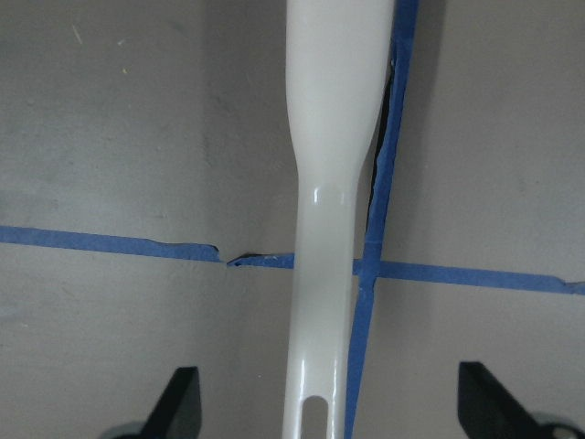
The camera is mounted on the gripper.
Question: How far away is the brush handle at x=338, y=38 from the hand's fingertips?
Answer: The brush handle at x=338, y=38 is 0.124 meters away.

